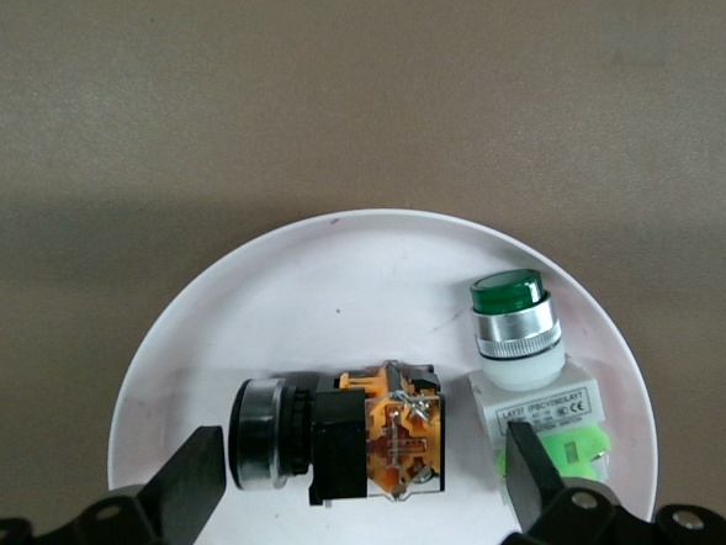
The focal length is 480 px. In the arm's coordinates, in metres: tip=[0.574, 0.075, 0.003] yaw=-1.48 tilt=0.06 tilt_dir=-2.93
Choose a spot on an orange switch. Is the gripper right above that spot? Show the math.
Orange switch: pixel (370, 434)
Where the gripper would land: (368, 435)
Error right in the image ≈ 0.001 m
Error up in the image ≈ 0.008 m
Image right, in the arm's axes = (cos(yaw), sin(yaw)) = (cos(-1.48), sin(-1.48)) = (0.091, -0.996)
Image up, in the arm's axes = (-sin(yaw), cos(yaw)) = (0.996, 0.091)
Move = error right × image right + error up × image up = 0.001 × (0.091, -0.996) + 0.008 × (0.996, 0.091) = (0.008, 0.000) m
New position = tip + move = (0.574, 0.075) + (0.008, 0.000) = (0.582, 0.075) m
Distance to move = √(0.008² + 0.000²) = 0.008 m
Lined up (within 0.02 m)? 0.008 < 0.02, so yes
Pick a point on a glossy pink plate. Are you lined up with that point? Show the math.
Glossy pink plate: pixel (370, 262)
Where the gripper would land: (368, 435)
Error right in the image ≈ 0.001 m
Error up in the image ≈ 0.059 m
Image right, in the arm's axes = (cos(yaw), sin(yaw)) = (cos(-1.48), sin(-1.48)) = (0.091, -0.996)
Image up, in the arm's axes = (-sin(yaw), cos(yaw)) = (0.996, 0.091)
Move = error right × image right + error up × image up = 0.001 × (0.091, -0.996) + 0.059 × (0.996, 0.091) = (0.059, 0.004) m
New position = tip + move = (0.574, 0.075) + (0.059, 0.004) = (0.633, 0.079) m
Distance to move = √(0.059² + 0.004²) = 0.059 m
Lined up (within 0.02 m)? 0.059 ≥ 0.02, so no
